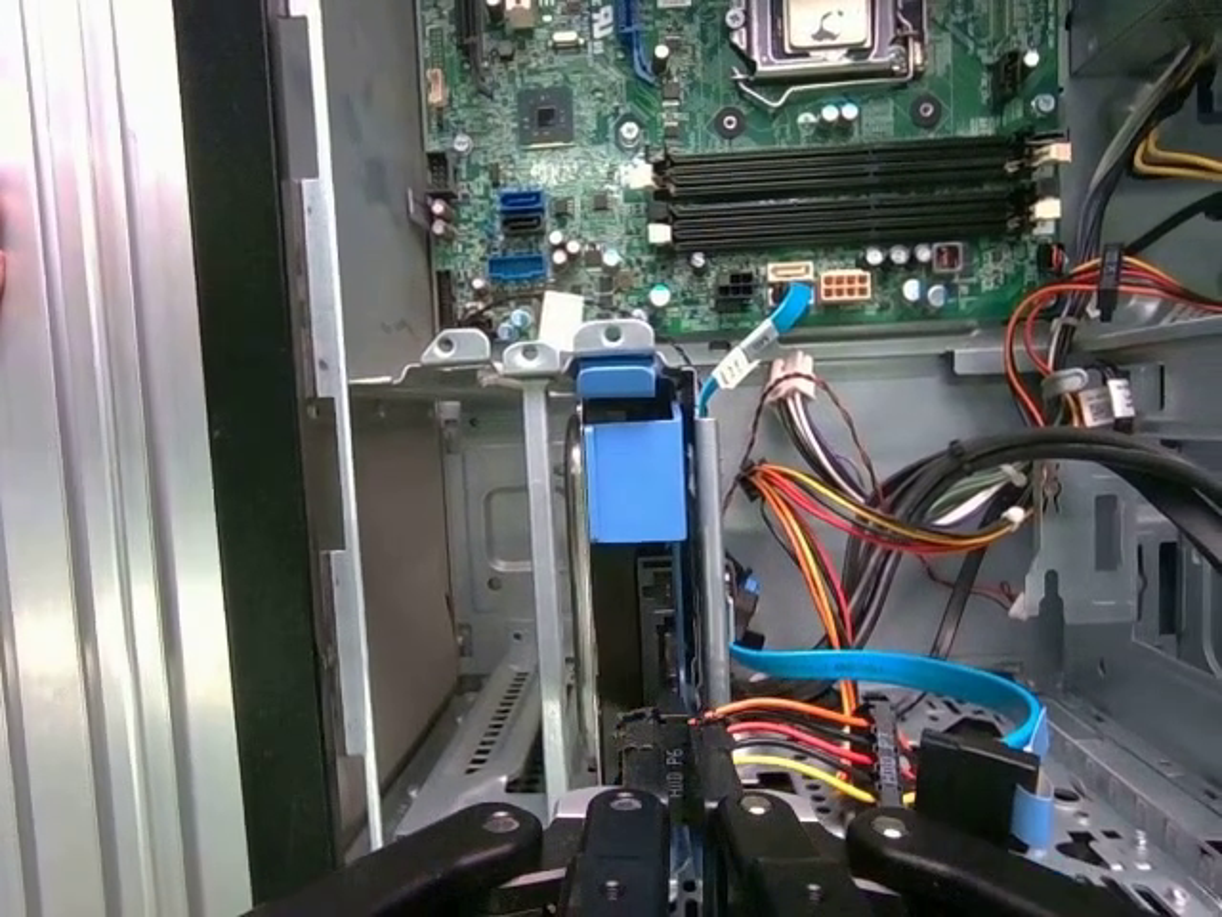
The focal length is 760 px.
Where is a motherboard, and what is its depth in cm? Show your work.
Location: (663, 161)
Edge pixels: (430, 170), (1054, 170)
Apparent span = 1054 - 430 = 624 px
True span: about 23.7 cm
Distance = focal length * true span / apparent span = 760 * 23.7 / 624 = 28.9 cm
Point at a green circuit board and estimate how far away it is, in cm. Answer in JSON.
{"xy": [575, 153], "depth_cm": 29.7}
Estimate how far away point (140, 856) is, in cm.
34.5
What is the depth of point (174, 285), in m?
0.325
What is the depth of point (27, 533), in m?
0.335
